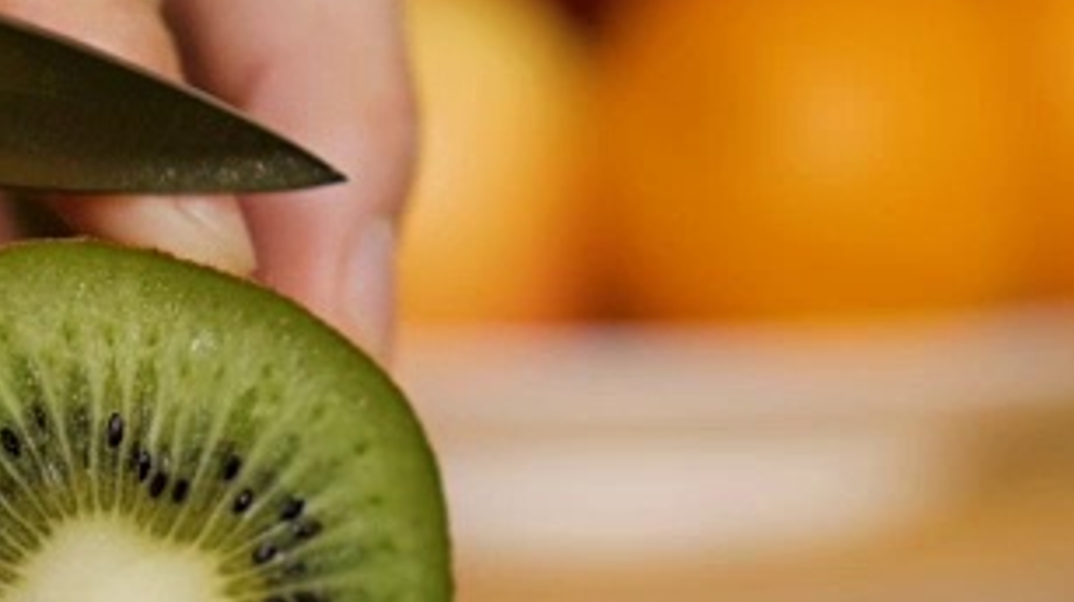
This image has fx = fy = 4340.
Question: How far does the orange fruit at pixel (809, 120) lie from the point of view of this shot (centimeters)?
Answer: 75.5 cm

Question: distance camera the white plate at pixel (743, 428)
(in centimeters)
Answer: 76.9 cm

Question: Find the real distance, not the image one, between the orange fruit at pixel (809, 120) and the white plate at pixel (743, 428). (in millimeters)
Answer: 56 mm

